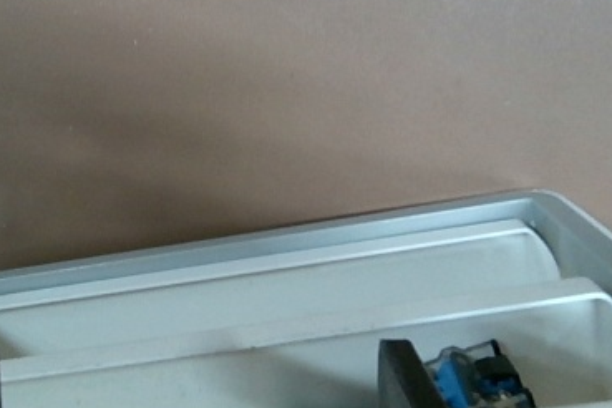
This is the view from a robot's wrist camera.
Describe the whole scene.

A pale grey, tray-like container with raised dividers runs across the lower part of the photo, against a plain brown surface. Near the bottom, a dark piece sticks up into view beside a small blue, black and clear object.

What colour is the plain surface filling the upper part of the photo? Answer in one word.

Brown

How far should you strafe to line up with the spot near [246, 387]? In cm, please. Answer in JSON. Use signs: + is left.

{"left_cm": -1.4}

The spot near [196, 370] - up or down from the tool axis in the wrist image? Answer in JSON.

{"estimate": "down"}

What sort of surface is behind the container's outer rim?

It is a plain, mostly smooth surface with a few tiny light specks.

